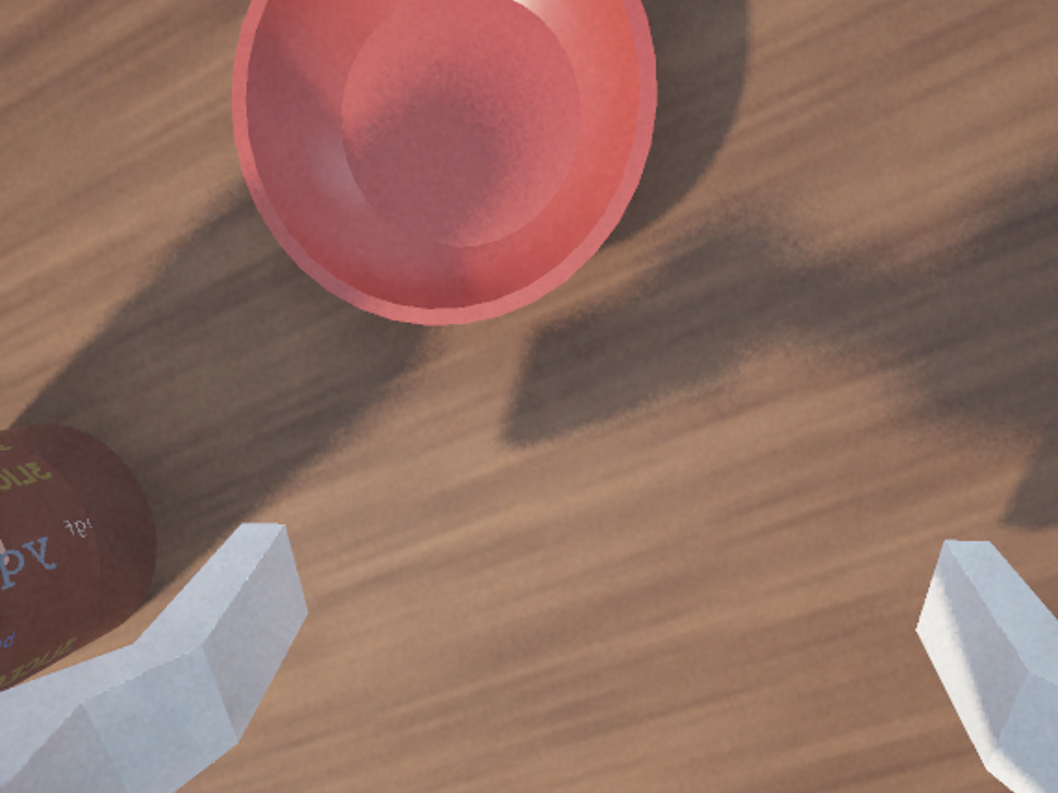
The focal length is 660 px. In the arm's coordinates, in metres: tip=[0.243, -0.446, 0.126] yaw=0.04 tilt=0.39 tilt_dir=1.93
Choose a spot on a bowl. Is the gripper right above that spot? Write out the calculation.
Bowl: at (443, 110)
Spot straight below the gripper: (627, 522)
Offset right in the picture ≈ -0.038 m
Offset up in the picture ≈ 0.084 m
Picture right, in the arm's axes = (cos(yaw), sin(yaw)) = (cos(0.04), sin(0.04)) = (0.999, 0.040)
Picture up, in the arm's axes = (-sin(yaw), cos(yaw)) = (-0.040, 0.999)
Move = offset right · picture right + offset up · picture up = -0.038 · (0.999, 0.040) + 0.084 · (-0.040, 0.999) = (-0.041, 0.082) m
New position = tip + move = (0.243, -0.446) + (-0.041, 0.082) = (0.202, -0.364) m
Distance to move = √((-0.041)² + 0.082²) = 0.092 m
Lined up (within 0.02 m)? 0.092 ≥ 0.02, so no
